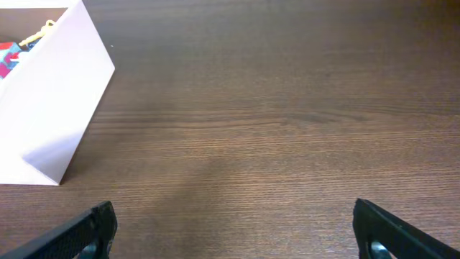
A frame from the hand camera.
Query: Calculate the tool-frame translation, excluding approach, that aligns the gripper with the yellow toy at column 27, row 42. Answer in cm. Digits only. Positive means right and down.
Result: -22.5, -5.1
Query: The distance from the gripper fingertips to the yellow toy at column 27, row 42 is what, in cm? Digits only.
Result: 30.7
